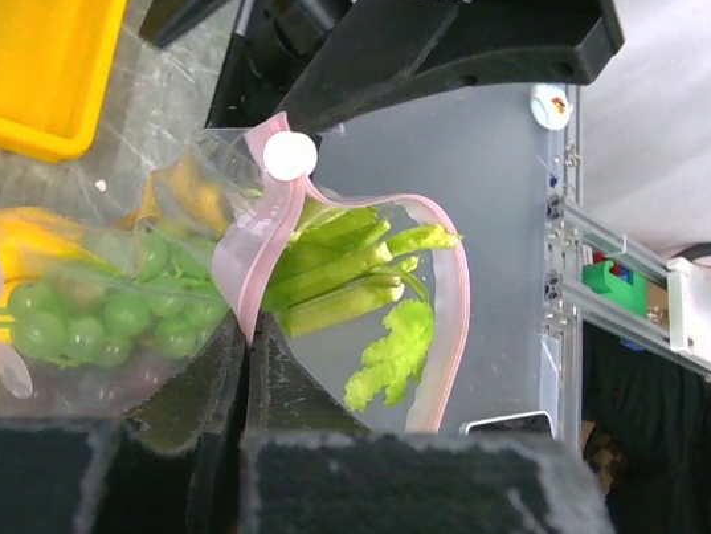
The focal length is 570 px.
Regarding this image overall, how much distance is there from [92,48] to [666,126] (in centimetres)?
136.3

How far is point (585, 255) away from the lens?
0.891 m

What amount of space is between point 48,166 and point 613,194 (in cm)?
166.0

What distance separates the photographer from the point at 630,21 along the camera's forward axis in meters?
1.102

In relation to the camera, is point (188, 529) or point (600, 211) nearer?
point (188, 529)

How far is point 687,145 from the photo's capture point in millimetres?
1499

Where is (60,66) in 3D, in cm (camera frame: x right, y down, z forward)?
(-25.6, -17.4, 46.0)

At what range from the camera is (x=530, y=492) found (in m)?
0.034

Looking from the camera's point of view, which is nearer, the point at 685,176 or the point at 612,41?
the point at 612,41

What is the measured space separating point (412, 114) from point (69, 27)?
40.6 centimetres

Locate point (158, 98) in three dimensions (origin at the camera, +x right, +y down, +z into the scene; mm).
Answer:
(-185, -158, 513)

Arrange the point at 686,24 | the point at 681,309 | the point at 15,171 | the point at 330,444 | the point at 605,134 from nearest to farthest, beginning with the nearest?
the point at 330,444 → the point at 15,171 → the point at 681,309 → the point at 686,24 → the point at 605,134

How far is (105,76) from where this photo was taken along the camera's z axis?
1.383 ft

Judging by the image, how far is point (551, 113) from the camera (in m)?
0.871

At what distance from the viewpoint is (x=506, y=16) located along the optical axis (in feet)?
0.642

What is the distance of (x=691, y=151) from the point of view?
1.535 meters

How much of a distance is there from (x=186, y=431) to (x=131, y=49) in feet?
1.719
